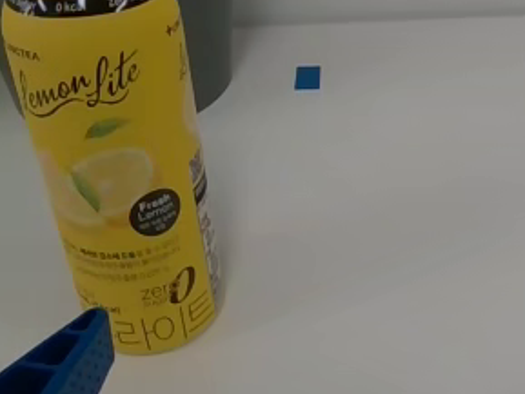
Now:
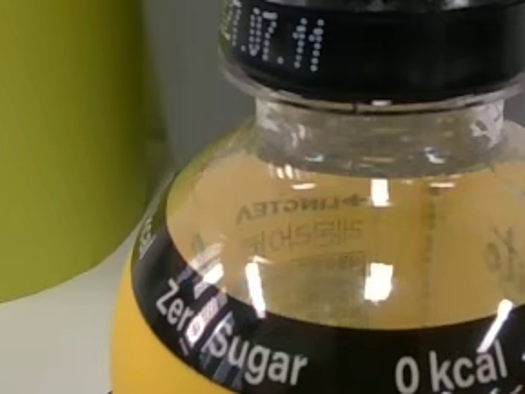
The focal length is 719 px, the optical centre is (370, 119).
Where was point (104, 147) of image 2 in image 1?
out of view
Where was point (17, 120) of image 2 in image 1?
out of view
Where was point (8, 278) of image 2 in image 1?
out of view
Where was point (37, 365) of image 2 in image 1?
out of view
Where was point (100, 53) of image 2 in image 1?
out of view
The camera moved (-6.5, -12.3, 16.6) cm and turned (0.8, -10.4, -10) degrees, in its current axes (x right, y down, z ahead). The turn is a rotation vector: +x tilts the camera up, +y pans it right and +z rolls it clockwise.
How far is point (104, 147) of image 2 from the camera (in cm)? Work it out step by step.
In image 1: out of view, so can't triangulate
Depth ≈ 35.0 cm
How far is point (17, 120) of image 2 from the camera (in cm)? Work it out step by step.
In image 1: out of view, so can't triangulate
Depth ≈ 30.5 cm
